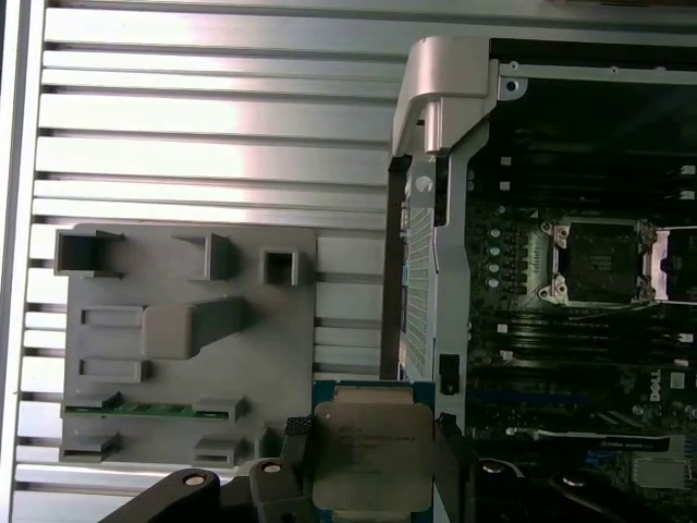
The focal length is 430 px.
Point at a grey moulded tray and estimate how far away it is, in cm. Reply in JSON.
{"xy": [192, 318], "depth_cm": 23.9}
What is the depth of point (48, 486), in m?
0.379
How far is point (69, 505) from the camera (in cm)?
37.8
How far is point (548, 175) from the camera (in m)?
0.358
